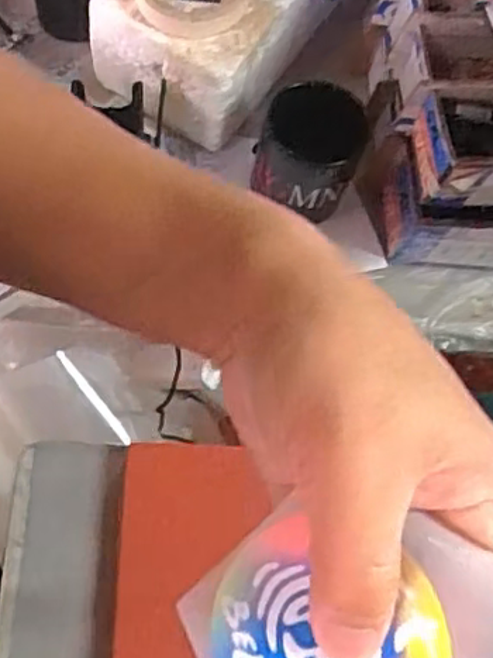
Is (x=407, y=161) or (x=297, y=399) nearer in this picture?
(x=297, y=399)

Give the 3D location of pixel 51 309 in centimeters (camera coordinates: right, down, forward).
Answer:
(-15.7, -1.6, 62.8)

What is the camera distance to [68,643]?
1.437 ft

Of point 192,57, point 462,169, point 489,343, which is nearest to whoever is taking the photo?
point 462,169

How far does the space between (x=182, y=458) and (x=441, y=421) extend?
0.251 meters

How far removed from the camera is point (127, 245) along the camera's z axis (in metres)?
0.264

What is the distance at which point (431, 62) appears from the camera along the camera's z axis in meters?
0.624

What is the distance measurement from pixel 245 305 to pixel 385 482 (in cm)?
6.7

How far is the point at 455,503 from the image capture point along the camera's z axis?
0.767ft

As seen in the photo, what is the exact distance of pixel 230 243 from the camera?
0.824ft

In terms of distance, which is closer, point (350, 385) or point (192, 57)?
point (350, 385)

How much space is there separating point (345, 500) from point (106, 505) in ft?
0.912

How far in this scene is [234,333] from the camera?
0.256 metres

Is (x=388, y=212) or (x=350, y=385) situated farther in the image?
(x=388, y=212)

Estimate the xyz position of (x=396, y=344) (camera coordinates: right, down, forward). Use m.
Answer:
(0.041, 0.003, 0.229)

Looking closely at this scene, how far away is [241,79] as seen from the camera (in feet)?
2.023

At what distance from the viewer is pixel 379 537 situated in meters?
0.209

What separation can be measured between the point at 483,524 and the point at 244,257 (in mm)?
99

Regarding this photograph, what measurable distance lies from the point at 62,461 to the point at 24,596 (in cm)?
7.2

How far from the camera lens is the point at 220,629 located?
9.23 inches

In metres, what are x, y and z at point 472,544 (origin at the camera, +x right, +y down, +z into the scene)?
(0.061, 0.057, 0.236)

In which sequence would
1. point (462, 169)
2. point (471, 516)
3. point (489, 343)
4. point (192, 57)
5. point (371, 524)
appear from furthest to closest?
1. point (489, 343)
2. point (192, 57)
3. point (462, 169)
4. point (471, 516)
5. point (371, 524)

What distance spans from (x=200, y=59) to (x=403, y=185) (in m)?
0.191
